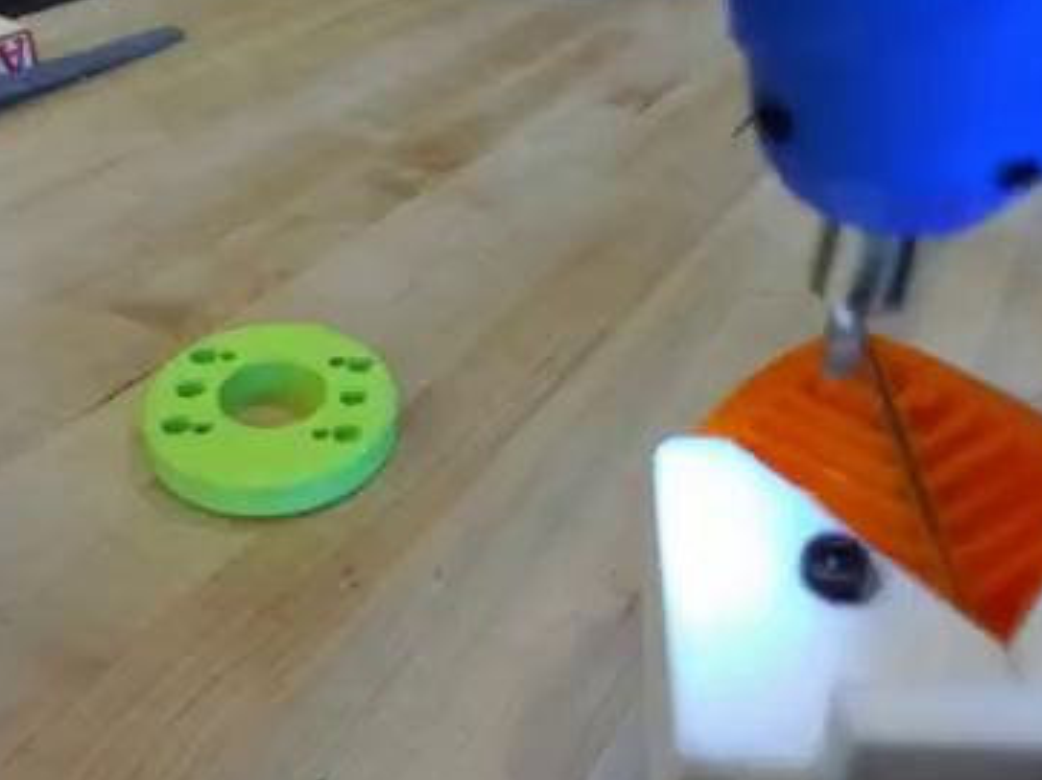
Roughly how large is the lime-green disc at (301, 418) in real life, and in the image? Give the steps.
True size ≈ 8.7 cm
Edges: (142, 418), (395, 418)
Size in the image = 395 - 142 = 253 px
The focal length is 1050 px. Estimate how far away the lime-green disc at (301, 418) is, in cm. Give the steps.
Distance from the camera = focal length · true size / size in the image = 1050 · 8.7 / 253 = 36.1 cm
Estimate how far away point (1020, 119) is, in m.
0.088
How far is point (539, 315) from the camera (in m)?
0.475
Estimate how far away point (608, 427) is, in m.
0.420
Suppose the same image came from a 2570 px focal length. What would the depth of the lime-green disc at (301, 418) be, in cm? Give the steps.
Distance from the camera = focal length · true size / size in the image = 2570 · 8.7 / 253 = 88.4 cm
